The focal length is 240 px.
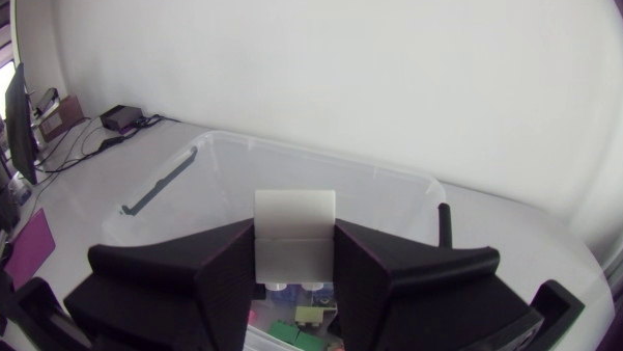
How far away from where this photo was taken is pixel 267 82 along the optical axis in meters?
0.508

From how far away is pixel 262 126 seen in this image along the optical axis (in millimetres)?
590

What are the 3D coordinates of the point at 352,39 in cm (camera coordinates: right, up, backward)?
(8.1, 25.1, -38.5)

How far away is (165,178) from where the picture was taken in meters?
0.228

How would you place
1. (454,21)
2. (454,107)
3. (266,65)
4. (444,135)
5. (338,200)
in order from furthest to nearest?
(266,65)
(444,135)
(454,107)
(454,21)
(338,200)

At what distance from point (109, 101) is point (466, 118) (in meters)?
1.490

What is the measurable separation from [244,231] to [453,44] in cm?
44.1

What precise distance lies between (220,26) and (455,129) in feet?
1.891

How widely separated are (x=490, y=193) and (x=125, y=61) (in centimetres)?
128.7

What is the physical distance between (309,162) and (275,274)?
16.5 cm

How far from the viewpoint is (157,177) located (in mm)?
219

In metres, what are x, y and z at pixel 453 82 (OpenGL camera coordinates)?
(0.268, 0.167, -0.358)

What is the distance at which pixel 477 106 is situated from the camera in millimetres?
361

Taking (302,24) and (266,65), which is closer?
(302,24)

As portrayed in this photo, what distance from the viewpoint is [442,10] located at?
0.286 meters

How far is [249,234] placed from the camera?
81mm

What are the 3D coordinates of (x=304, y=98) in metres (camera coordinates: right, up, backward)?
(-0.015, 0.170, -0.501)

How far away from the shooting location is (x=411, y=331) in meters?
0.036

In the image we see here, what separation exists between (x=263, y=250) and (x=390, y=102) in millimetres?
425

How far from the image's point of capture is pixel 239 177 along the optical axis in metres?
0.290

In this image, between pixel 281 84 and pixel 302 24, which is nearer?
pixel 302 24

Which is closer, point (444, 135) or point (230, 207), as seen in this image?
point (230, 207)

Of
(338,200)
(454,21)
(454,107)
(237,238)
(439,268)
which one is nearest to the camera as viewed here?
(439,268)
